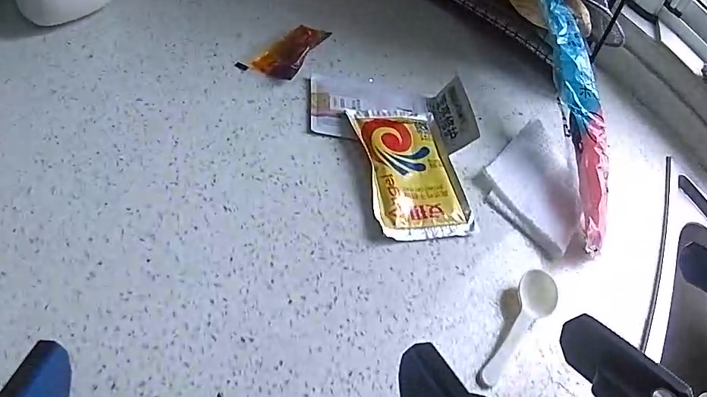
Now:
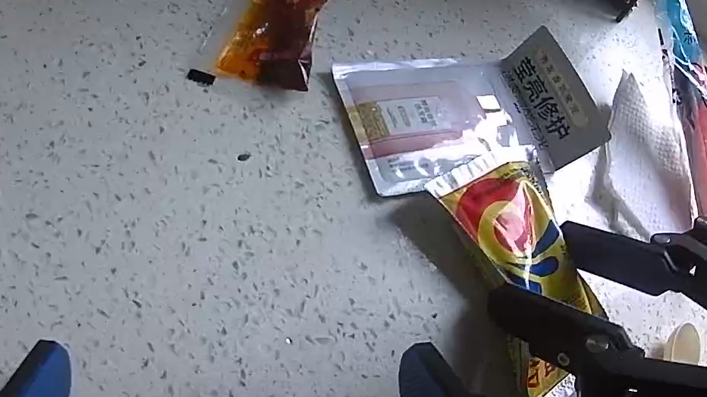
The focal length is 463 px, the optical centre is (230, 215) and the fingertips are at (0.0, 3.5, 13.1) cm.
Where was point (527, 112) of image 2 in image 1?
[434, 123]
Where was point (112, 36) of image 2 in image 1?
[204, 40]
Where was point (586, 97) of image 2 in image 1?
[469, 113]
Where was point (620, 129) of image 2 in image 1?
[517, 151]
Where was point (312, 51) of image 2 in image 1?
[301, 65]
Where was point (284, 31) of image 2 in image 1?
[290, 54]
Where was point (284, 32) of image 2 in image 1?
[290, 54]
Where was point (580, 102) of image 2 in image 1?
[468, 119]
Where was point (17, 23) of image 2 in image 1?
[156, 22]
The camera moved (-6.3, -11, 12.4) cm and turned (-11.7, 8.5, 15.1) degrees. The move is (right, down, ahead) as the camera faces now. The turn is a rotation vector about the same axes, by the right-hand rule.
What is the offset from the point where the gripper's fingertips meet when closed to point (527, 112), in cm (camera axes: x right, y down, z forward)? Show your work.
Same point in image 1: (434, 123)
Lens distortion: too large to triangulate
Depth: about 17.3 cm
Right of the camera: about 13.3 cm
Down from the camera: about -4.6 cm
Offset = (right, down, depth) - fingertips = (13.3, -4.6, 17.3) - (0.0, 3.5, 13.1) = (13.3, -8.1, 4.2) cm
Would the fingertips close on that exact spot? no
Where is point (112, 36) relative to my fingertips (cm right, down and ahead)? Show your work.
Same point in image 1: (204, 40)
Lens distortion: significant, but it mostly cancels in the depth
Without the rotation = (204, 40) rotated by (11.7, -8.5, -15.1) degrees = (63, -60)
Parallax in y = -60 - 36 = -96 px
Pixels from centre = -60 - 215 = -275 px
Depth = (focal length * move down - pixels from centre * move ahead) / parallax = (463 * (-11) - (-275) * 12.4) / (-96) = (-5093 - (-3410)) / (-96) = -1683 / (-96) = 17.5 cm
Right of the camera: about -4.8 cm
Down from the camera: about -7.3 cm
Offset = (right, down, depth) - fingertips = (-4.8, -7.3, 17.5) - (0.0, 3.5, 13.1) = (-4.8, -10.8, 4.4) cm
Would the fingertips close on that exact spot? no
